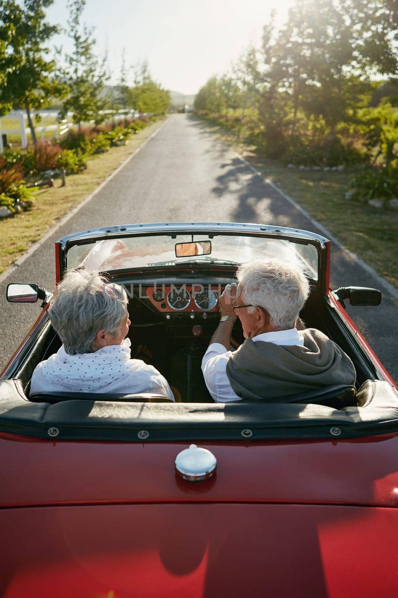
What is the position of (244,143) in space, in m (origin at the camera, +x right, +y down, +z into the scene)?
(2.80, -9.46, 28.79)

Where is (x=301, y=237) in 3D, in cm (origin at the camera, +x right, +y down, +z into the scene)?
(69, -42, 318)

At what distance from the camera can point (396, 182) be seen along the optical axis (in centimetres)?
1224

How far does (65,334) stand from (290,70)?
75.3ft

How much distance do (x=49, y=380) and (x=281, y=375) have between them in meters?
1.06

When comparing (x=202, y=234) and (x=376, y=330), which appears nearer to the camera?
(x=202, y=234)

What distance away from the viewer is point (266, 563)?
4.43 feet

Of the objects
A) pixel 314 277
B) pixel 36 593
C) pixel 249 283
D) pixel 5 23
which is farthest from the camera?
pixel 5 23

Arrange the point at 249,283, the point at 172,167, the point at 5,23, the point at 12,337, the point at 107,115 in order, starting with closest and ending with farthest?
the point at 249,283 < the point at 12,337 < the point at 5,23 < the point at 172,167 < the point at 107,115

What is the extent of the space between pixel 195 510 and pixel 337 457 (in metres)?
0.58

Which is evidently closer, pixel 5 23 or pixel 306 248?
pixel 306 248

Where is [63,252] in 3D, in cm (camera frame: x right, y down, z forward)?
(-89, -31, 310)

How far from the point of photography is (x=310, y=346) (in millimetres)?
2207

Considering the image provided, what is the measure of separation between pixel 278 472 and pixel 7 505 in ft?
2.99

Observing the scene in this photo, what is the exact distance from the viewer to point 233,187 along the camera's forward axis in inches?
568

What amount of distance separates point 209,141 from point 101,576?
31310 mm

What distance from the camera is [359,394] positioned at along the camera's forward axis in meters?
2.27

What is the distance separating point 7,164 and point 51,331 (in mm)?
11842

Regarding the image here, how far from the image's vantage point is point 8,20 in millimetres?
16590

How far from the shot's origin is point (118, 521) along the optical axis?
1489mm

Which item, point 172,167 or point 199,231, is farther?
point 172,167

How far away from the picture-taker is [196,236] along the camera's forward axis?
341 centimetres

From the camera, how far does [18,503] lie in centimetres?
156
